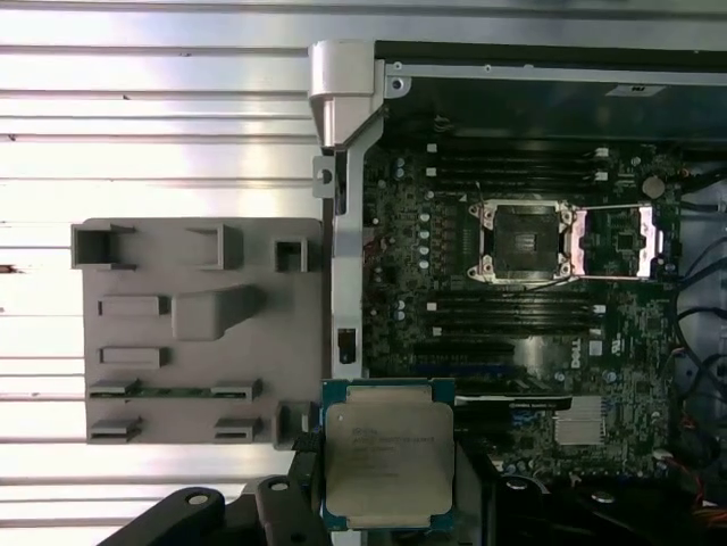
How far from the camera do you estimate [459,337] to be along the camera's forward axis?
15.75 inches

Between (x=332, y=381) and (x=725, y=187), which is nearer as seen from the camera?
(x=332, y=381)

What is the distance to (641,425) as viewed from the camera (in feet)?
1.338

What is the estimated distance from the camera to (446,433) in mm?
144

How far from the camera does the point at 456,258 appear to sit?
0.398 metres

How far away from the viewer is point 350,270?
0.246 m

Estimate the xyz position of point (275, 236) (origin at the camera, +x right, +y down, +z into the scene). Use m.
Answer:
(-0.080, -0.038, 0.407)

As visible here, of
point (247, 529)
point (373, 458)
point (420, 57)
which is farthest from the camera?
point (420, 57)

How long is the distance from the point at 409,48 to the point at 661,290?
32.4cm

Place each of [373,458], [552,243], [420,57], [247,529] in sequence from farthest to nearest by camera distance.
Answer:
[552,243]
[420,57]
[373,458]
[247,529]

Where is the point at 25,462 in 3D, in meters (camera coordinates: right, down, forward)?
(-0.317, 0.172, 0.417)

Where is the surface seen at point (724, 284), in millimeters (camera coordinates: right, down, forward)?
(340, 6, 418)

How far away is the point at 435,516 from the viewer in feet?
0.479

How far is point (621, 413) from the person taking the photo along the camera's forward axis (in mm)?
407

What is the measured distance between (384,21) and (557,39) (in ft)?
0.526

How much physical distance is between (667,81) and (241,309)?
1.053 ft

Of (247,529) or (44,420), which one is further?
(44,420)

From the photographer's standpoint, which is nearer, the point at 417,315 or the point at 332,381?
the point at 332,381

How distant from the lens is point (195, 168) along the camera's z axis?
409 mm

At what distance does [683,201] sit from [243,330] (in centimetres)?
42.2

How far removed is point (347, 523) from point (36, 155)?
1.433 feet

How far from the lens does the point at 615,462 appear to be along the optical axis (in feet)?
1.340

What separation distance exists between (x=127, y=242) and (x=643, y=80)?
408 millimetres
